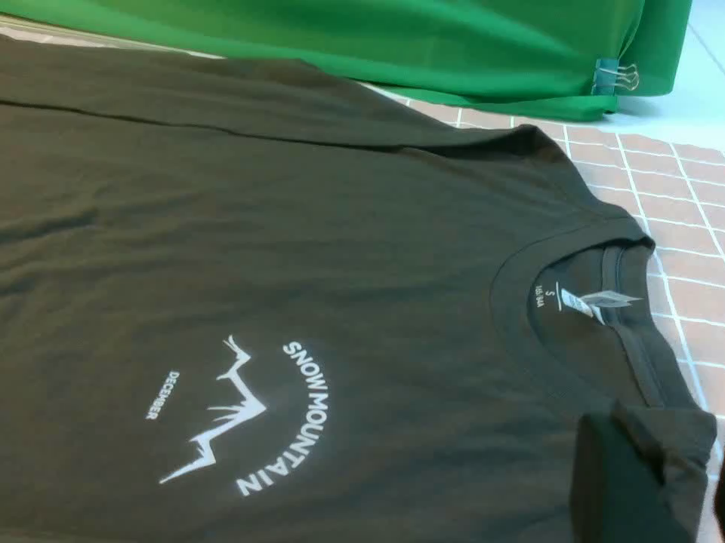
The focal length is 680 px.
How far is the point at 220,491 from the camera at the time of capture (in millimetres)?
275

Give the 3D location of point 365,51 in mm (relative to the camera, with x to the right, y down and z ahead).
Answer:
(3, -207, 652)

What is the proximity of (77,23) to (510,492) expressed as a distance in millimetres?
634

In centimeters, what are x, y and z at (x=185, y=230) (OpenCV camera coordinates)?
(-10.5, -2.4, 42.2)

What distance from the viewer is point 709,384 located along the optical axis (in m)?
0.34

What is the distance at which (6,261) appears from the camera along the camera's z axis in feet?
1.26

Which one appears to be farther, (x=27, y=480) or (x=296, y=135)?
(x=296, y=135)

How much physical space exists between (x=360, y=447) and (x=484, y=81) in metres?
0.44

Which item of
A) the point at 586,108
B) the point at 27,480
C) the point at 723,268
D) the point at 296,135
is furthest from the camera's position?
the point at 586,108

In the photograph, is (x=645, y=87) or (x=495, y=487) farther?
(x=645, y=87)

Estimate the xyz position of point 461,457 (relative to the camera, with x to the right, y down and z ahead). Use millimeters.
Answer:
(43, 81, 295)

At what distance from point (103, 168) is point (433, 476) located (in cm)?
31.6

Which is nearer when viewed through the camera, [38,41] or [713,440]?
[713,440]

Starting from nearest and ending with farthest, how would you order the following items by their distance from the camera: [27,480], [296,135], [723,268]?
[27,480] < [723,268] < [296,135]

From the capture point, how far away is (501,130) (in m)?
0.54

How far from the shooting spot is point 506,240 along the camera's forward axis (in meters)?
0.44

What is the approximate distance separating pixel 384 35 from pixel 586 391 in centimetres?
42.6

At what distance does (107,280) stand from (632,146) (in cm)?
43.3

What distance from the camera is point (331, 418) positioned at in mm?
309

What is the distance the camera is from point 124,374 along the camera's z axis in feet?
1.06

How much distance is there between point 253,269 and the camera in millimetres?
396

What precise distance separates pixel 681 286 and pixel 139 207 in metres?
0.34

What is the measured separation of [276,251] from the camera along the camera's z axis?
41.2 centimetres
